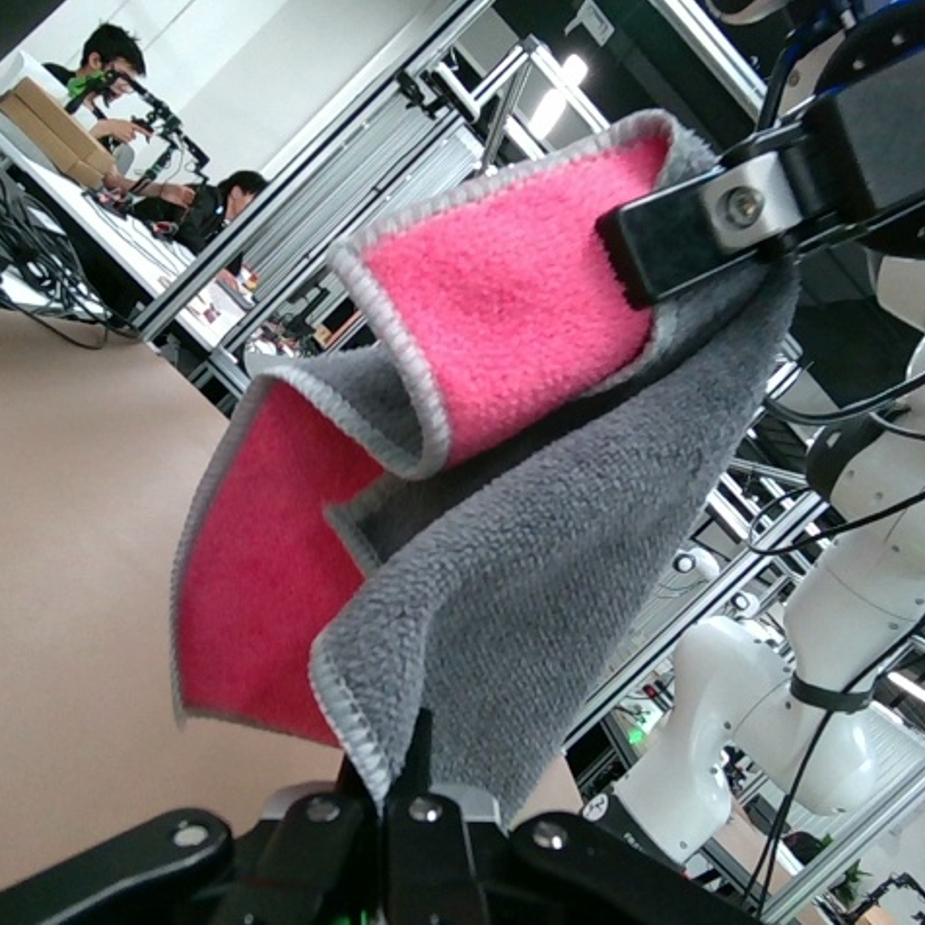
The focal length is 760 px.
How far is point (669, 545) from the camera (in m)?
0.16
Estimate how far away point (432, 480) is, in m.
0.18
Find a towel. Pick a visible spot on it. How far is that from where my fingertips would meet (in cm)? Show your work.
Where the fingertips would meet: at (392, 751), depth ≈ 16.4 cm
Towel: at (504, 399), depth ≈ 15.4 cm
Ahead = object depth − fingertip depth = 15.4 − 16.4 = -1.0 cm
Right of the fingertips ≈ 2.3 cm
Down from the fingertips ≈ -7.6 cm
Total distance = √(ahead² + right² + down²) = √((-1.0)² + 2.3² + (-7.6)²) = 8.0 cm
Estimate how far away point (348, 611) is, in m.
0.14
